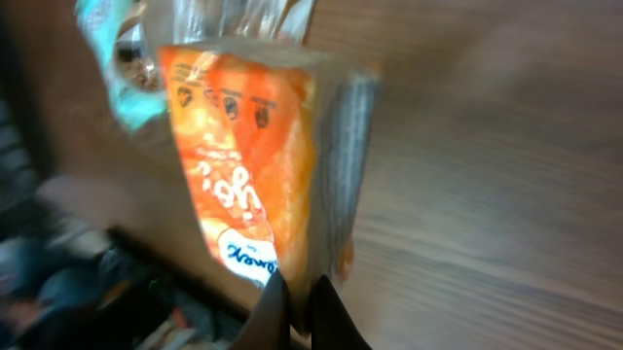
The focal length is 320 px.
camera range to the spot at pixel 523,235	7.1 inches
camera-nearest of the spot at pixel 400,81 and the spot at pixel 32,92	the spot at pixel 400,81
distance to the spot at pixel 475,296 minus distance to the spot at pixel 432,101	1.3 inches
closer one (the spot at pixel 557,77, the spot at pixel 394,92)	the spot at pixel 557,77
